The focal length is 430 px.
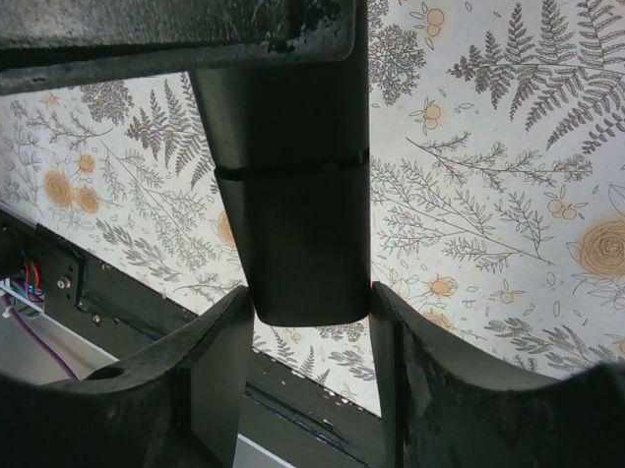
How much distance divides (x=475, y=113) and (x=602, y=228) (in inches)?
4.55

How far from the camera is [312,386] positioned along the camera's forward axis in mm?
418

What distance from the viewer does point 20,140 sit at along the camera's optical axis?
1.459 feet

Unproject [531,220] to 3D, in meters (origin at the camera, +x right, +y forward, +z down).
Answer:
(0.155, 0.298, -0.009)

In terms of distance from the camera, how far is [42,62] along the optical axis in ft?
0.221

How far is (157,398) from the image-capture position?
60 millimetres

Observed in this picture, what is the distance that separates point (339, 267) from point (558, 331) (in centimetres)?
27.1

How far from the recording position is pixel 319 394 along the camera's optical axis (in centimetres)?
41.8

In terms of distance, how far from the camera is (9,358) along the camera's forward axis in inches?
23.19

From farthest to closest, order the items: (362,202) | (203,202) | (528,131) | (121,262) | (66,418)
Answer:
(121,262), (203,202), (528,131), (362,202), (66,418)

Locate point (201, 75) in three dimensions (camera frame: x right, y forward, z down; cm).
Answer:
(-2.3, 8.9, -3.3)

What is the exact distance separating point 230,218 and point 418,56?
0.750ft

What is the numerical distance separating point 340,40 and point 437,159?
0.246 meters

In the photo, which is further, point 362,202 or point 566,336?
point 566,336

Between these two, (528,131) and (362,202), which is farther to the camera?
(528,131)

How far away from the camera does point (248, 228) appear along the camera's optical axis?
0.375 feet

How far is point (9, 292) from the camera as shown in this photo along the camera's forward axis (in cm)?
54.2

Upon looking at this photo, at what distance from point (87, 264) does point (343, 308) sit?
16.86 inches

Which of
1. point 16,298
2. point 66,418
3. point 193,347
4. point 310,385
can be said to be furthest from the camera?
point 16,298

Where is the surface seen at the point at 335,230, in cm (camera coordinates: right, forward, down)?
(0.6, 11.5, -0.1)

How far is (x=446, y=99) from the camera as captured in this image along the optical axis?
0.956ft

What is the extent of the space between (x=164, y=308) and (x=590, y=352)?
0.390 meters

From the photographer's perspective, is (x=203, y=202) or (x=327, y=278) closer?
(x=327, y=278)
